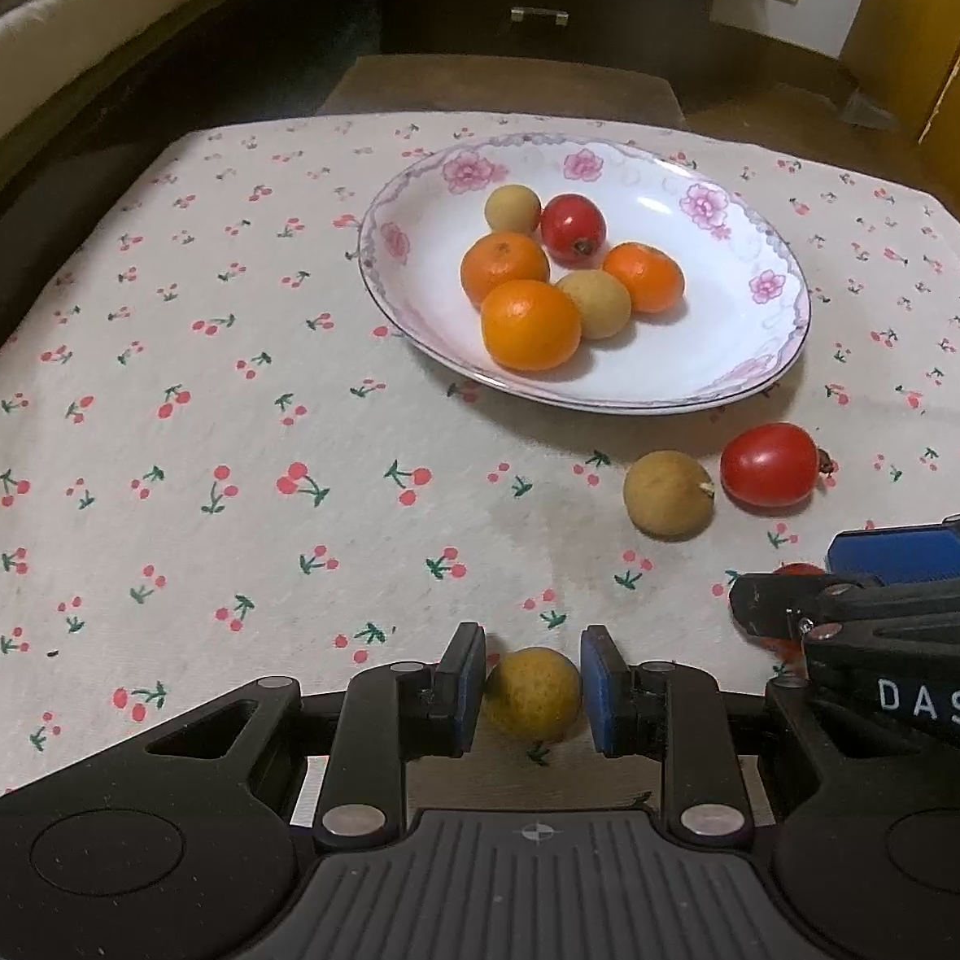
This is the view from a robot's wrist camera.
Query: Getting the white flowered plate seen at column 735, row 358 to the cherry-print cloth seen at column 173, row 456 means moving it which way on screen, right or left?
Result: left
Query: Imagine sliding the tan longan seen at column 533, row 693 to where the cherry-print cloth seen at column 173, row 456 is: how far left/right, up/down and forward/back does it go, by the camera's axes? Answer in metres.
Result: left by 0.131; up by 0.063; forward by 0.050
Query: Quick check: is the tan longan more than 0.052m wide?
Result: no
Query: If you start at the white flowered plate seen at column 735, row 358 and move toward the tan longan in the picture, do you go down or up?
Result: down
Query: What is the depth of the tan longan relative to the white flowered plate seen at column 735, row 358, as seen from the camera: closer or farther?
Result: closer
